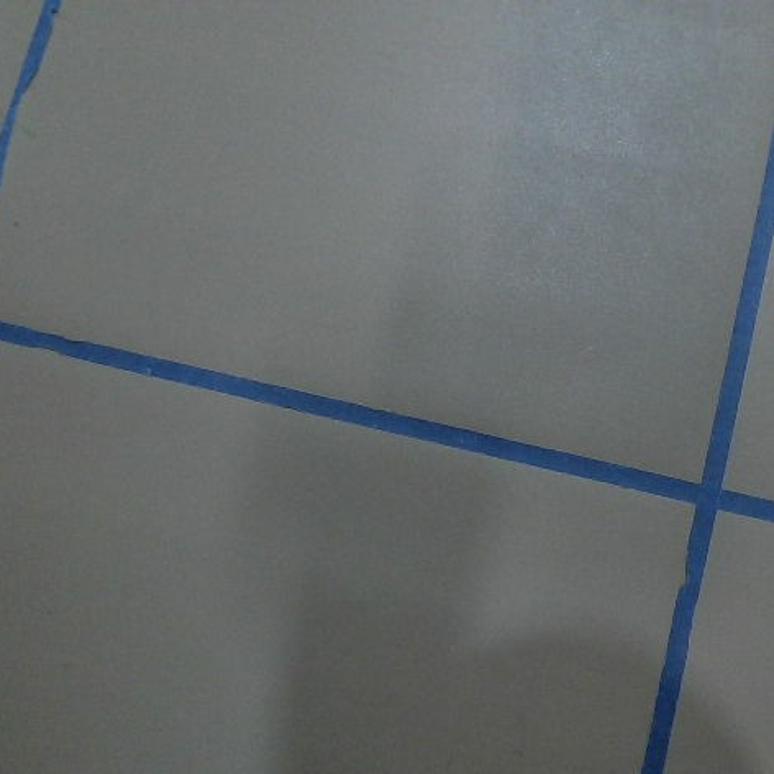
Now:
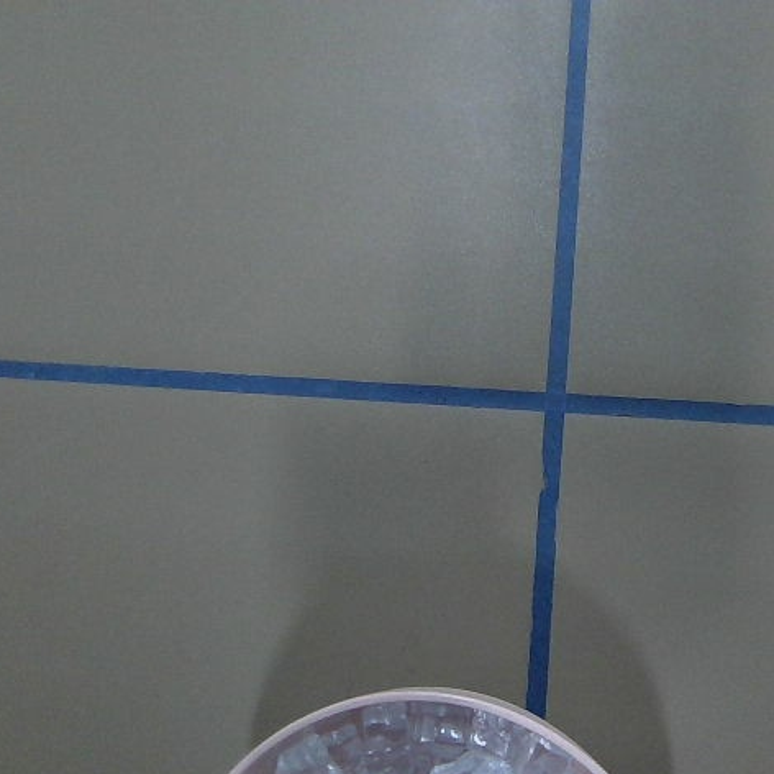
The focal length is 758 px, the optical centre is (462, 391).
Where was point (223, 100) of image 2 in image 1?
[398, 111]
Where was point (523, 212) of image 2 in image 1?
[704, 290]
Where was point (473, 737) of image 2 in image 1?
out of view
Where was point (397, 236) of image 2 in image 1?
[566, 292]
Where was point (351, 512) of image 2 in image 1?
[477, 576]
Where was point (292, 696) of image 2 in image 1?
[389, 759]
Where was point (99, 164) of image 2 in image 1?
[252, 155]
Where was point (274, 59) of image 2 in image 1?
[459, 77]
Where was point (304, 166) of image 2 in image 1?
[476, 198]
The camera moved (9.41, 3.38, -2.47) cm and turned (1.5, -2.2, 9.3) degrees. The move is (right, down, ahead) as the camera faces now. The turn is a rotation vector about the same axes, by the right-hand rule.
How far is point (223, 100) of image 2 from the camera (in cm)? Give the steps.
Match in image 1: (398, 111)
Lens distortion: small
With the camera's turn undone = (398, 111) rotated by (-1.5, 2.2, -9.3) degrees = (385, 146)
Shift in x = 385 − 223 = 162 px
Pixels from centre = 385 − 462 = -77 px
Depth = (focal length × move right − pixels from centre × move ahead) / shift = (758 × 9.41 − (-77) × (-2.47)) / 162 = (7132.78 − 190.19) / 162 = 6942.59 / 162 = 42.9 cm
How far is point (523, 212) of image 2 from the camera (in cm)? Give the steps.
Match in image 1: (704, 290)
Lens distortion: small
With the camera's turn undone = (704, 290) rotated by (-1.5, 2.2, -9.3) degrees = (717, 268)
Shift in x = 717 − 523 = 194 px
Pixels from centre = 717 − 462 = 255 px
Depth = (focal length × move right − pixels from centre × move ahead) / shift = (758 × 9.41 − 255 × (-2.47)) / 194 = (7132.78 − (-629.85)) / 194 = 7762.63 / 194 = 40.0 cm
